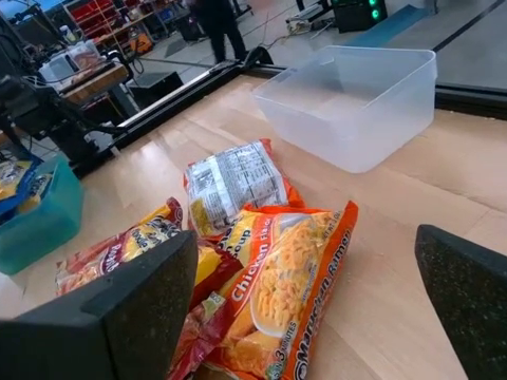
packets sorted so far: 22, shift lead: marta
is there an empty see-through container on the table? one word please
yes

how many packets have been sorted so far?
22 packets

find the forward offset of the orange packet at pixel (279,279) from the fingertips along the gripper's axis
Give it in cm.
8.6 centimetres

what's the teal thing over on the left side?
a plastic bin with packets in it

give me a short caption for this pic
snack packets between a robot gripper's fingers

